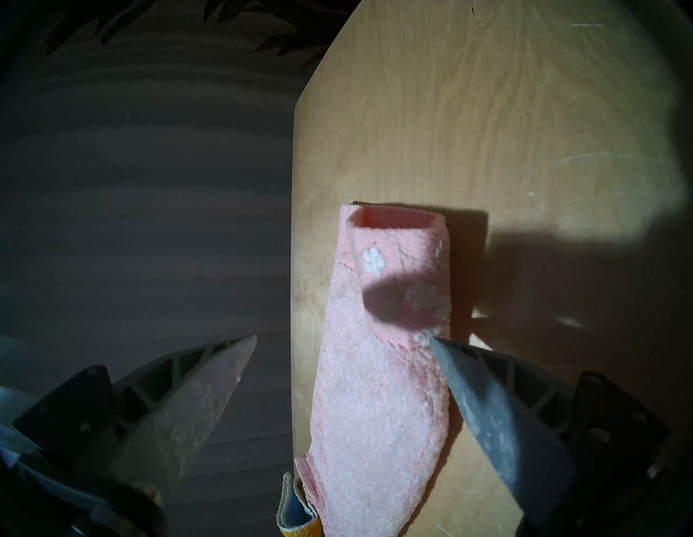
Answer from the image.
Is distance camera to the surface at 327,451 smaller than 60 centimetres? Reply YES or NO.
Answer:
YES
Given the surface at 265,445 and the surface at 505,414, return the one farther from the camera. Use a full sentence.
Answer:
Measured from the camera, the farther of the surface at 265,445 and the surface at 505,414 is the surface at 265,445.
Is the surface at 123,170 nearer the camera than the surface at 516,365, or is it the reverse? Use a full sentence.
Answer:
Measured from the camera, the closer of the surface at 123,170 and the surface at 516,365 is the surface at 516,365.
